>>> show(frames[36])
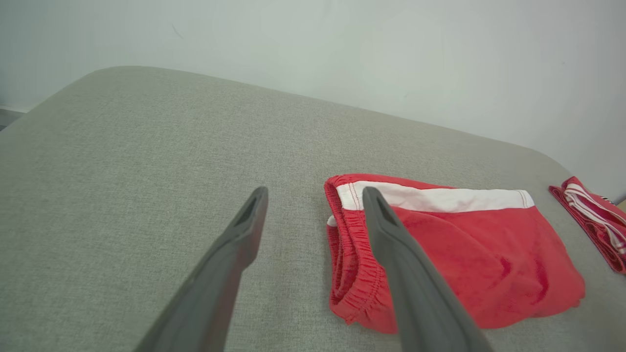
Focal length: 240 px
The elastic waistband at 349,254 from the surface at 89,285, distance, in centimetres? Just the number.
19

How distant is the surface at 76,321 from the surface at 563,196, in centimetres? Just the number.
64

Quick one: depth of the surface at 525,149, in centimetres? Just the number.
57

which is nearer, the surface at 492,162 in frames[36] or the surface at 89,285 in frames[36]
surface at 89,285 in frames[36]

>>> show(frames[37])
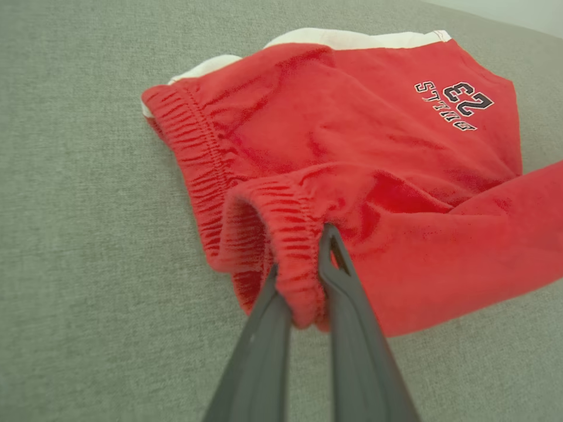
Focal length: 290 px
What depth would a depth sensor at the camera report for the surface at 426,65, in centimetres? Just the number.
24

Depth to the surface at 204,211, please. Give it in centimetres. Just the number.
13

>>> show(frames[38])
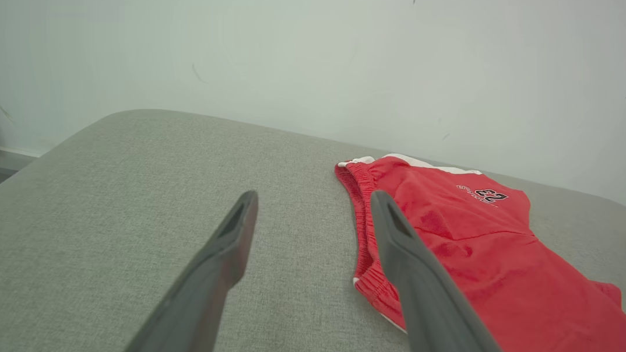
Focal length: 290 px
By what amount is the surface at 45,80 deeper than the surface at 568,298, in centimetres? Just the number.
34

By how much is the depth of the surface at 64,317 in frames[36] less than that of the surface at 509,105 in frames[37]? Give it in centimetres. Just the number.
9

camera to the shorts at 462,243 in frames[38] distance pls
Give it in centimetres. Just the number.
29

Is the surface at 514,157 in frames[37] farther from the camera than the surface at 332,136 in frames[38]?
Nope

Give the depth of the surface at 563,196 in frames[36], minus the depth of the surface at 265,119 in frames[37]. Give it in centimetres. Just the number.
22

